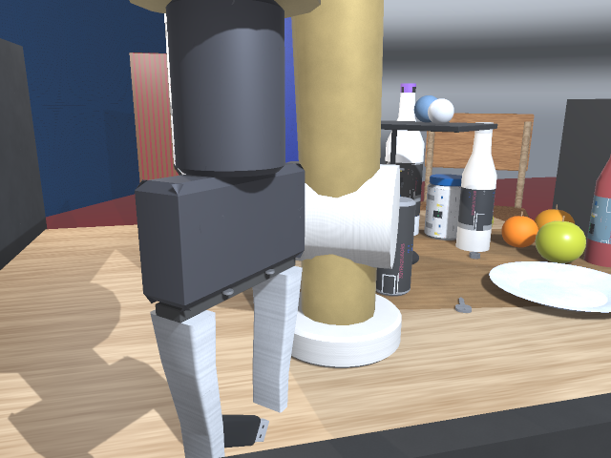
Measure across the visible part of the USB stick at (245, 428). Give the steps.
Physical size ~ 1.8 cm
Endpoints: (245, 415), (245, 446)
Apparent size = 446 - 415 = 31 px
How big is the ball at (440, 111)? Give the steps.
Physical size ~ 3.4 cm
Endpoints: (432, 103), (449, 120)
Apparent size = sqrt((449 - 432)**2 + (120 - 103)**2) = 24 px
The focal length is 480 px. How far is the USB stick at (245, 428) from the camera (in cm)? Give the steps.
Distance from the camera = focal length * physical size / apparent size = 480 * 1.8 / 31 = 27.9 cm
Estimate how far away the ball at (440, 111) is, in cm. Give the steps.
Distance from the camera = focal length * physical size / apparent size = 480 * 3.4 / 24 = 68.0 cm
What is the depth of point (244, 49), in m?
0.194
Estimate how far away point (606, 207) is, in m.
0.780
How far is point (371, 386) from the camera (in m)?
0.454
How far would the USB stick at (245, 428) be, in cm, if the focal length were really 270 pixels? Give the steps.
Distance from the camera = focal length * physical size / apparent size = 270 * 1.8 / 31 = 15.7 cm
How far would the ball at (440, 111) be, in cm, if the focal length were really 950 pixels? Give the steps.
Distance from the camera = focal length * physical size / apparent size = 950 * 3.4 / 24 = 134.6 cm
